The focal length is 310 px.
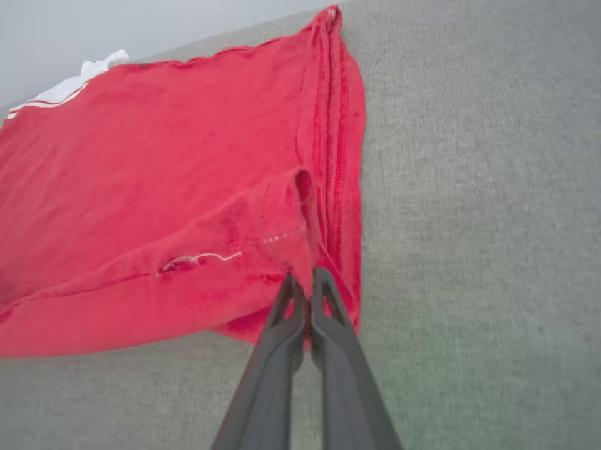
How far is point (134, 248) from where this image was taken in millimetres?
211

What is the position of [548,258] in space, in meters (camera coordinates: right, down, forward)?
(0.117, 0.016, 0.142)

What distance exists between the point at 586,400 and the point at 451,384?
52 mm

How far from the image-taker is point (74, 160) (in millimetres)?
283

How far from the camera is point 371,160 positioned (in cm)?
19.6

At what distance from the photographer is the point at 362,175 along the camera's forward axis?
0.193 metres

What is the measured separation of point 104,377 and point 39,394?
2.19 inches

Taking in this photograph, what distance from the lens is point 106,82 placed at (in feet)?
1.038

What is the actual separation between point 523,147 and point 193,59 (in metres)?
0.279

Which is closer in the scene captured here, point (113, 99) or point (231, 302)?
point (231, 302)

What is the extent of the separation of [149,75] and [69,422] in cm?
29.2

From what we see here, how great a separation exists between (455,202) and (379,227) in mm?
42

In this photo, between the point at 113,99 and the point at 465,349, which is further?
the point at 113,99

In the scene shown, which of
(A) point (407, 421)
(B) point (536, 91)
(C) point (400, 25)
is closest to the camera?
(A) point (407, 421)

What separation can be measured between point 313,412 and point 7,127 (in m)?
0.443

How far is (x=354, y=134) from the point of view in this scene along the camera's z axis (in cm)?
20.7

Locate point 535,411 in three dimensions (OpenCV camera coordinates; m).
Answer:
(0.097, 0.077, 0.118)

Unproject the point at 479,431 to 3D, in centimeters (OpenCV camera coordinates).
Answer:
(7.6, 8.7, 12.1)

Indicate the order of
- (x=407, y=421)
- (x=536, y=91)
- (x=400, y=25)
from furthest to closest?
(x=400, y=25), (x=536, y=91), (x=407, y=421)

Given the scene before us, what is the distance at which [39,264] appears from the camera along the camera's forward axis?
23.2cm

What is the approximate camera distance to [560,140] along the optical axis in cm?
17.0

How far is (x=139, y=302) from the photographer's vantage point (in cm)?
18.2

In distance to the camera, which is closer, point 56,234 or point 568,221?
point 568,221
